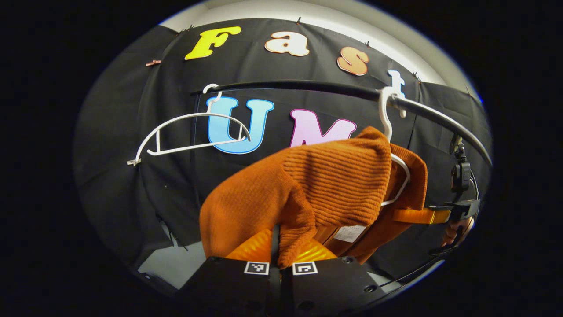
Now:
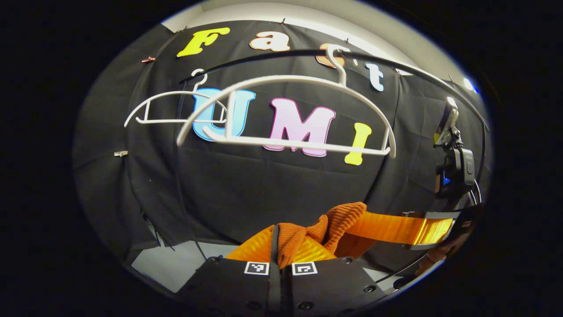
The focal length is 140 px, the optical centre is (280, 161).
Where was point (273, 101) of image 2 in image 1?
[293, 112]
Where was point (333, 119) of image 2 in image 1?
[354, 132]
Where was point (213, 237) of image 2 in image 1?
hidden
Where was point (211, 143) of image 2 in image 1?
[229, 154]
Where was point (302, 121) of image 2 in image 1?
[322, 134]
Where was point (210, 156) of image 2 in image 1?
[227, 167]
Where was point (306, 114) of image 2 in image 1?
[327, 126]
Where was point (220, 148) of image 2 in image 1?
[238, 160]
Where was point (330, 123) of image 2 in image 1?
[350, 136]
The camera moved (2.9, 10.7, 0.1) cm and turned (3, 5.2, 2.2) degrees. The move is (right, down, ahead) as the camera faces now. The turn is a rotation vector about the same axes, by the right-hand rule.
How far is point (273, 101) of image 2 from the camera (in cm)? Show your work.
Match in image 1: (293, 112)
Lens distortion: too large to triangulate
Estimated depth ≈ 64.5 cm
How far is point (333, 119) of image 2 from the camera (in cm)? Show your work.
Match in image 1: (354, 132)
Lens distortion: too large to triangulate
Estimated depth ≈ 71.7 cm
